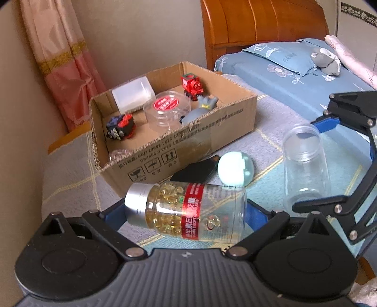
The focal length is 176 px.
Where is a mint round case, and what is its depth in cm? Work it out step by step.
Pixel: (233, 167)
Endpoints: (217, 169), (254, 169)
Size in pixels = 254 - 217 = 37 px
Actual size: about 5.2 cm
Depth = focal length * actual size / size in pixels = 176 * 5.2 / 37 = 24.7 cm
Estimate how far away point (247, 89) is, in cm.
26.0
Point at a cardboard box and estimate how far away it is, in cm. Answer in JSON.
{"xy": [188, 141], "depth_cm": 23.1}
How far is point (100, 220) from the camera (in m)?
0.087
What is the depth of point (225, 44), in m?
0.893
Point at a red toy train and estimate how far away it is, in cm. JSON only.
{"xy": [192, 85], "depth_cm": 33.8}
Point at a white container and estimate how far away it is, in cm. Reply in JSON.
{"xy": [133, 94], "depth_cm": 34.4}
